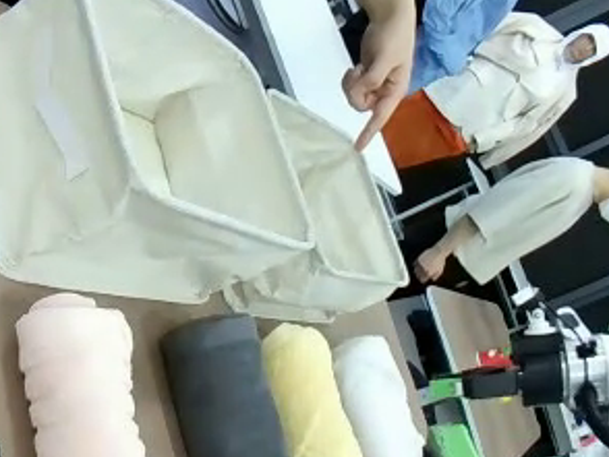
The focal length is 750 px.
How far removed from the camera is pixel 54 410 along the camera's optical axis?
436 mm

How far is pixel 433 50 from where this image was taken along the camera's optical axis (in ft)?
7.053

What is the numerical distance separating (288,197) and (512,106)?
105.54 inches

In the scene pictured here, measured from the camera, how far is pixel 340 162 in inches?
40.72

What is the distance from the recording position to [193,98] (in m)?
0.753

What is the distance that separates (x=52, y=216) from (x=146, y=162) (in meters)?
0.242

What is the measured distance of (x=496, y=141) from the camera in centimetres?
334.6

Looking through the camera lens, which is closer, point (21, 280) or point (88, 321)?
point (88, 321)

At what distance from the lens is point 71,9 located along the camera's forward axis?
19.86 inches

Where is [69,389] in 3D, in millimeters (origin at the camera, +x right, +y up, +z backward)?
(-143, -100, -439)

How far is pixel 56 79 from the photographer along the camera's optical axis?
504 millimetres

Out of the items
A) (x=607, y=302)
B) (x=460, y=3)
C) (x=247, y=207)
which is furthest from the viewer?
(x=607, y=302)

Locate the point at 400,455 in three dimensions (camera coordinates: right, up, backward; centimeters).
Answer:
(12.2, -27.6, -88.7)

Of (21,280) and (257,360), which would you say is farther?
(257,360)

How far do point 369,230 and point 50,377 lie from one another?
62.0cm

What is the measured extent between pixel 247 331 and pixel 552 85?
2.781m

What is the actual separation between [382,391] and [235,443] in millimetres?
368

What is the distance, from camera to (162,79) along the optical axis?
70.7 cm

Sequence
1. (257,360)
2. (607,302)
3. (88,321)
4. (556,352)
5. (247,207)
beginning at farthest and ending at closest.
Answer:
(607,302) → (556,352) → (247,207) → (257,360) → (88,321)

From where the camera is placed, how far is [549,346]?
2.878 feet

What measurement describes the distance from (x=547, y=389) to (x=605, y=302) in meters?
3.596

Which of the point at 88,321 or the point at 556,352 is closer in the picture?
the point at 88,321

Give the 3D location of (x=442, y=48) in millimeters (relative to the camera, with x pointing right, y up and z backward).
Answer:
(411, 524, -2144)
